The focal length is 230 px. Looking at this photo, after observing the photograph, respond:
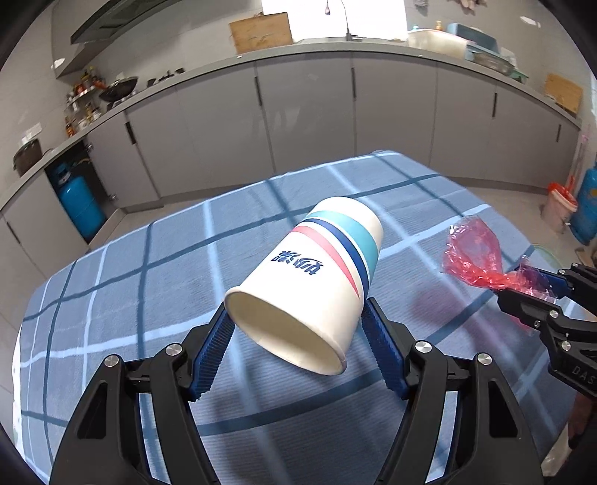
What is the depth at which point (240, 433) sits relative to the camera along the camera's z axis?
0.12 m

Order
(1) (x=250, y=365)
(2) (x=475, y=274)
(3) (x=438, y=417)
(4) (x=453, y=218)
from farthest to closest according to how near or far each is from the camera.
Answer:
1. (4) (x=453, y=218)
2. (1) (x=250, y=365)
3. (2) (x=475, y=274)
4. (3) (x=438, y=417)

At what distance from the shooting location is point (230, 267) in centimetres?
24.1

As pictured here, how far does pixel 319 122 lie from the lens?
3.215 feet

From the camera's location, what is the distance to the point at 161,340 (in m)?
0.19

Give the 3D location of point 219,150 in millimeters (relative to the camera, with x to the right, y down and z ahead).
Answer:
(-407, -503, 1103)

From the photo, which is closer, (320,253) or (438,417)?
(438,417)

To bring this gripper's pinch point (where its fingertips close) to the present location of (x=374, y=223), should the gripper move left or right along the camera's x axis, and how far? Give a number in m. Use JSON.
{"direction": "right", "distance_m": 0.044}

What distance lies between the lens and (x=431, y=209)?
0.27 metres

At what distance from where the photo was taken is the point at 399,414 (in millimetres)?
121

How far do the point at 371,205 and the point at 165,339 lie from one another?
11.39 inches

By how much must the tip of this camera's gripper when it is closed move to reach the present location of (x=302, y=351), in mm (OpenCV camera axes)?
(4, 20, -21)

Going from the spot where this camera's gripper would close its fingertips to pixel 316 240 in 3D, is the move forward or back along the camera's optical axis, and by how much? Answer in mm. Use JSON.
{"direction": "back", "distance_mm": 30}

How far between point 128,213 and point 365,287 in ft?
6.26

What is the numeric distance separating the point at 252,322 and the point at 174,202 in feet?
4.98

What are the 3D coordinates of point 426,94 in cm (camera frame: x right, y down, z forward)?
(62.5, -72.0, 79.6)

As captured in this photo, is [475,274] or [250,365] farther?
[250,365]

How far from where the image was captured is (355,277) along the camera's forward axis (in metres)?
0.10

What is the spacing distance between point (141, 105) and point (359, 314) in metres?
1.43

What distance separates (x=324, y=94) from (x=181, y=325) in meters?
1.05

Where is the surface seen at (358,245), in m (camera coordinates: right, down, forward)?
(0.029, 0.000, 0.106)

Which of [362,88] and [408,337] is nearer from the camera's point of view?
[408,337]

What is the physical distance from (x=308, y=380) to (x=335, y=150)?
1112 millimetres

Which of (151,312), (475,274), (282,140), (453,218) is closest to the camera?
(475,274)

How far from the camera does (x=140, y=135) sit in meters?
1.01

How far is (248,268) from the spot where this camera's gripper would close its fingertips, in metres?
0.12

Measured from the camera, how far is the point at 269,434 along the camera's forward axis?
123mm
